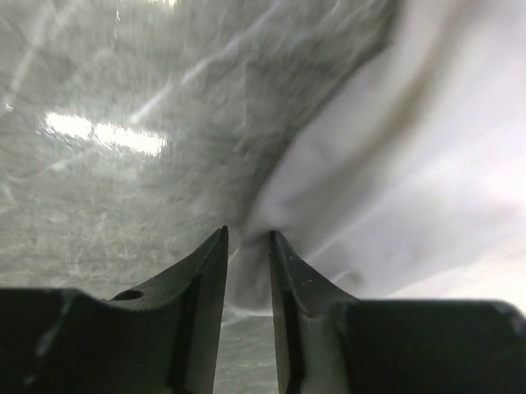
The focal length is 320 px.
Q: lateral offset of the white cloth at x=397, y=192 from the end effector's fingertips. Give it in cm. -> 7.5 cm right
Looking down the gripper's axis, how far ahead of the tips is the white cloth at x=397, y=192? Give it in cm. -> 2.8 cm
